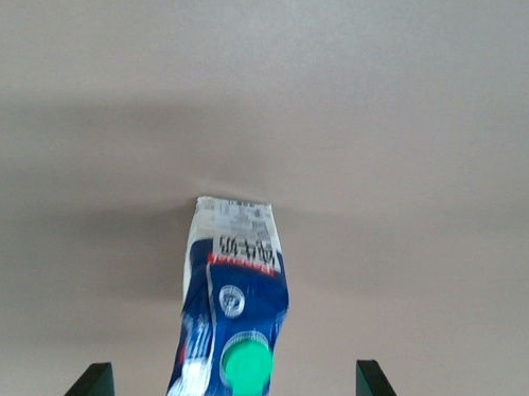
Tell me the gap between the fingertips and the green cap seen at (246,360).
~3.3 in

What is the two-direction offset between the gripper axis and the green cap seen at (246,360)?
right by 0.1 in, down by 1.3 in

